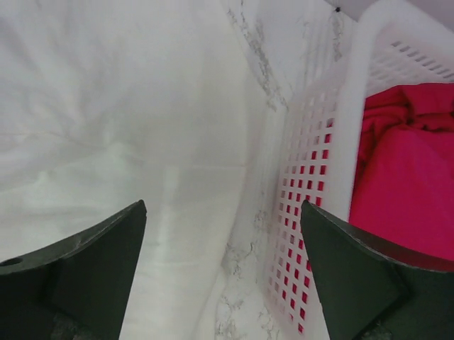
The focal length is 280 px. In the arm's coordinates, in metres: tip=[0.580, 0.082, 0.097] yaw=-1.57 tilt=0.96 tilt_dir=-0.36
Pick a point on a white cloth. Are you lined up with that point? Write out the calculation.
White cloth: pixel (131, 102)
Where the gripper would land if it went straight down: (178, 198)
Error right in the image ≈ -0.036 m
Error up in the image ≈ 0.070 m
Image right, in the arm's axes = (cos(yaw), sin(yaw)) = (cos(-1.57), sin(-1.57)) = (0.001, -1.000)
Image up, in the arm's axes = (-sin(yaw), cos(yaw)) = (1.000, 0.001)
Move = error right · image right + error up · image up = -0.036 · (0.001, -1.000) + 0.070 · (1.000, 0.001) = (0.070, 0.036) m
Target = tip + move = (0.580, 0.082) + (0.070, 0.036) = (0.650, 0.118) m
Length of the move = √(0.070² + 0.036²) = 0.079 m
Lined up (within 0.02 m)? 0.079 ≥ 0.02, so no
